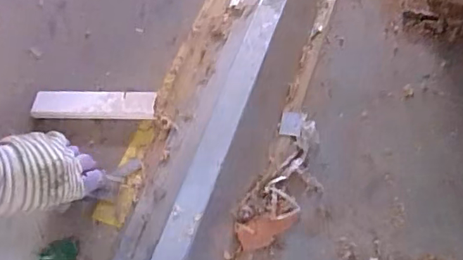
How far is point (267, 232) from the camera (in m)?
0.508
